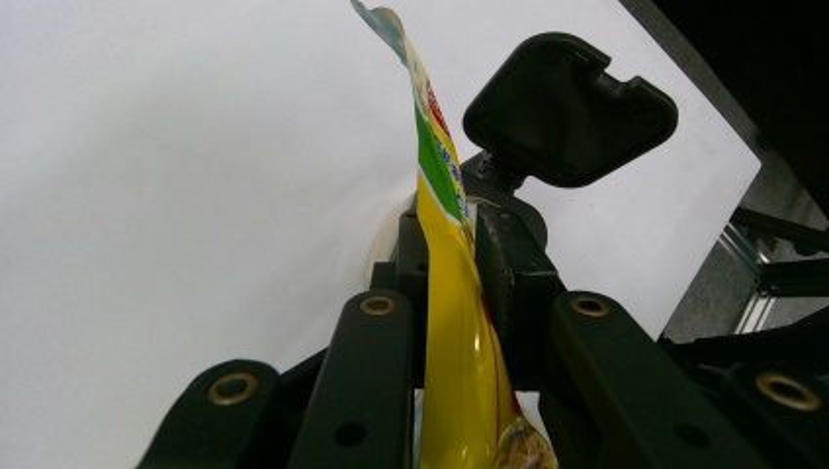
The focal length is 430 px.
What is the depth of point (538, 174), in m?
0.217
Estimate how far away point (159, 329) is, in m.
0.237
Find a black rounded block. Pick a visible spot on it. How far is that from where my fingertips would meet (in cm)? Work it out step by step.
Where the fingertips would meet: pixel (452, 242), depth: about 11.2 cm
Black rounded block: pixel (567, 108), depth: about 17.4 cm
Forward = object depth - fingertip depth = 17.4 - 11.2 = 6.2 cm
Right of the fingertips: about 5.3 cm
Down from the fingertips: about -5.4 cm
Total distance = sqrt(forward^2 + right^2 + down^2) = sqrt(6.2^2 + 5.3^2 + (-5.4)^2) = 9.8 cm
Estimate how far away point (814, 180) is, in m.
1.224
